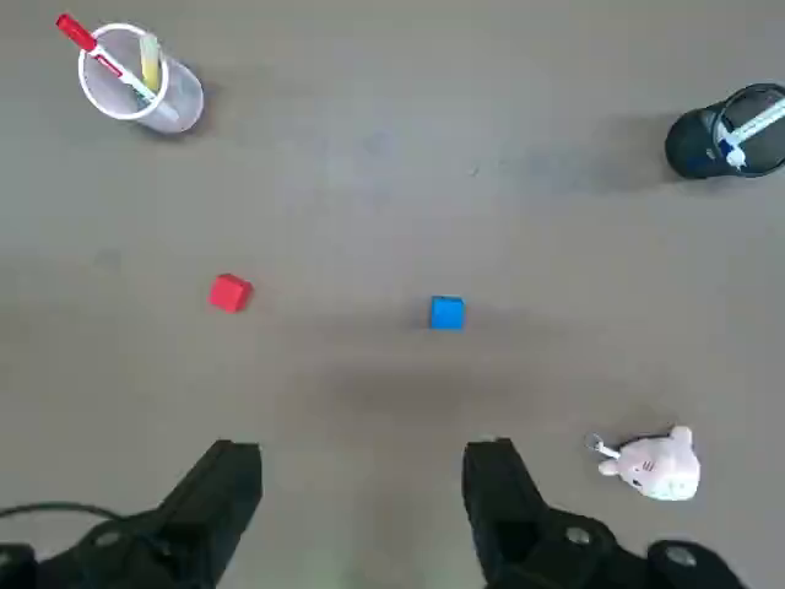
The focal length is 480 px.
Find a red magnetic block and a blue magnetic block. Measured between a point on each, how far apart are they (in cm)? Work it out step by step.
Red magnetic block: at (229, 293), depth ≈ 56.0 cm
Blue magnetic block: at (445, 307), depth ≈ 56.5 cm
Difference across the image ≈ 25.6 cm
Depth difference = 56.5 - 56.0 = 0.5 cm
Total distance = sqrt(difference across the image^2 + depth difference^2) = sqrt(25.6^2 + 0.5^2) = 25.6 cm
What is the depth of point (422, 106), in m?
0.56
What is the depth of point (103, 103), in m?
0.48
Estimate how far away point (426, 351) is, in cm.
60.7
